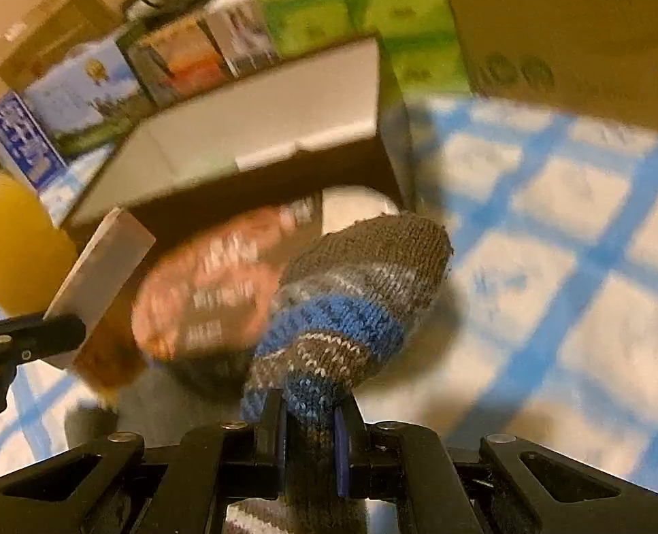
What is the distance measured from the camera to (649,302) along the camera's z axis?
303 mm

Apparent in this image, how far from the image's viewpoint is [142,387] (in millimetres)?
377

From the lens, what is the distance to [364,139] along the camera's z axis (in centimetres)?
36.6

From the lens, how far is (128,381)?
0.418 metres

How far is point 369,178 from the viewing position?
0.385m

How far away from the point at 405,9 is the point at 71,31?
1184 millimetres

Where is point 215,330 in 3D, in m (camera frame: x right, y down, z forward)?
(-0.072, 0.040, 0.317)

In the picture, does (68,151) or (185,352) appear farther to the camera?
(68,151)

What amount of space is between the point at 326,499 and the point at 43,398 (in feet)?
1.535

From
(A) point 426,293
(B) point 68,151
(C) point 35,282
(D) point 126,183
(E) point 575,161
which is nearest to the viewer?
(A) point 426,293

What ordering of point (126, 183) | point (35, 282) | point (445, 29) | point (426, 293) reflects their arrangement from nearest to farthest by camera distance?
point (426, 293) < point (35, 282) < point (445, 29) < point (126, 183)

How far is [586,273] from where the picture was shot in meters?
0.342

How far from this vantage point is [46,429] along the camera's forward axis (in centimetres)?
43.4

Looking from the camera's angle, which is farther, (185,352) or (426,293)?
(185,352)

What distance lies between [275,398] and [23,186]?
0.328 meters

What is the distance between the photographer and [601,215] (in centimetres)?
37.4

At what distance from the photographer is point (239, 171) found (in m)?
0.392

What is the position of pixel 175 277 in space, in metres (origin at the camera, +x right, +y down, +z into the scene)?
(-0.117, 0.007, 0.376)

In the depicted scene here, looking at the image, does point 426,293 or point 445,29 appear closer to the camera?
point 426,293

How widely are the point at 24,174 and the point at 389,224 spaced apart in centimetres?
103.3

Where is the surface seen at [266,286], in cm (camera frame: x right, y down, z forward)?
(-4.1, 1.3, 33.1)

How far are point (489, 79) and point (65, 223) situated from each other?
0.497 m

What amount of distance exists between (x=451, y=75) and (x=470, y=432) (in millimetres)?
441
